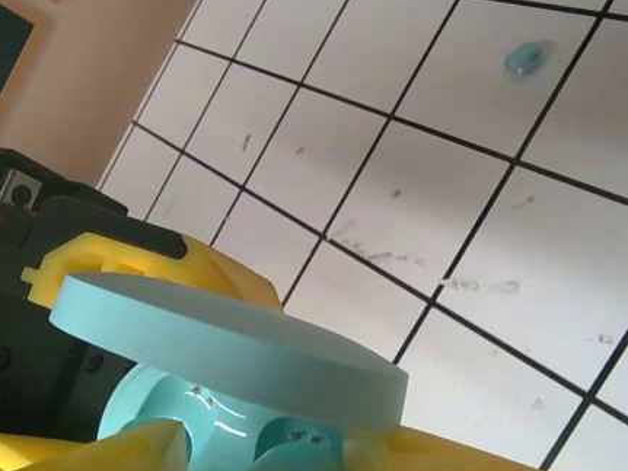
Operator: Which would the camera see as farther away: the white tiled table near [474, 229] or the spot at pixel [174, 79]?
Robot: spot at pixel [174, 79]
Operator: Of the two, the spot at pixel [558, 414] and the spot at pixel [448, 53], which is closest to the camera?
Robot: spot at pixel [558, 414]
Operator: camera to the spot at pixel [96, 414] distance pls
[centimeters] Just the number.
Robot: 16.7
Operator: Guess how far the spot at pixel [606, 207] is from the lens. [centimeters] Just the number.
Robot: 32.9
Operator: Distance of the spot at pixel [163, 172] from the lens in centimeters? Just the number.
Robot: 56.1
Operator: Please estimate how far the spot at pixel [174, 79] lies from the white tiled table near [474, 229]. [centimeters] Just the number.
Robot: 37.2
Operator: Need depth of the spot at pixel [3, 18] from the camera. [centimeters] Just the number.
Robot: 55.6
